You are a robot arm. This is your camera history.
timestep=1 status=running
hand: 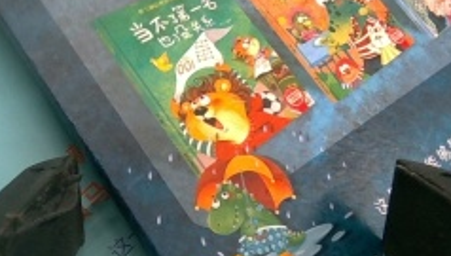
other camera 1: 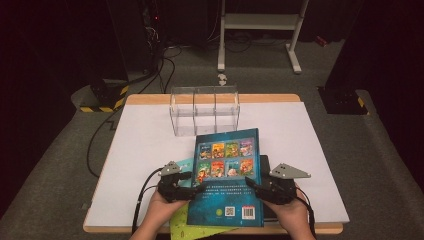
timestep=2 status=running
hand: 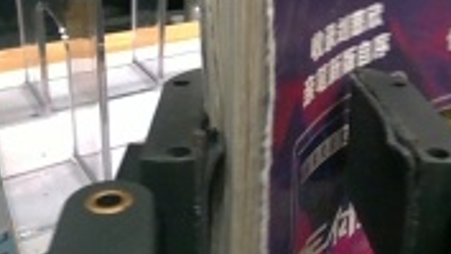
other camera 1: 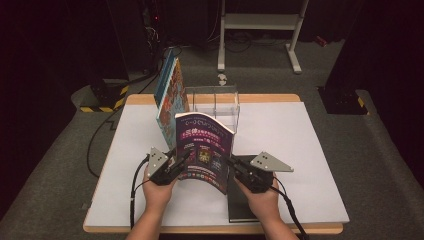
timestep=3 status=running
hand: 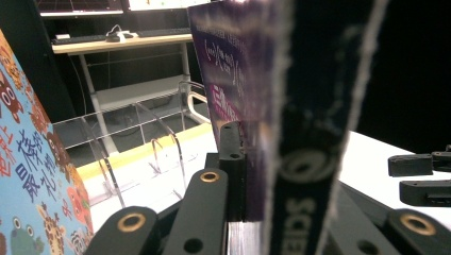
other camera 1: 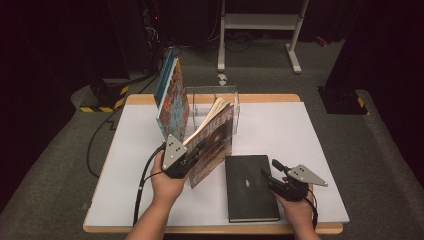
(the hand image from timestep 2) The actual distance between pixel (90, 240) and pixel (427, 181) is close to four centimetres.
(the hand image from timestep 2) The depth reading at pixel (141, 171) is eight centimetres.
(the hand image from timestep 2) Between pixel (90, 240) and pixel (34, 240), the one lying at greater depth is pixel (34, 240).
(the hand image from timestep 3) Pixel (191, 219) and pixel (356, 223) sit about four centimetres from each other.
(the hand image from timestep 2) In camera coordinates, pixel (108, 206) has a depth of seven centimetres.
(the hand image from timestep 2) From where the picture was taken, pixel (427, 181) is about eight centimetres away.
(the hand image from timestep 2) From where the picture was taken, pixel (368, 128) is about nine centimetres away.
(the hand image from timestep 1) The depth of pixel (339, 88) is thirteen centimetres.
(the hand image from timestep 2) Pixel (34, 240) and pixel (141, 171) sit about twenty-three centimetres from each other.
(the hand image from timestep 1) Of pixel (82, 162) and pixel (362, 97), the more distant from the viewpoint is pixel (362, 97).
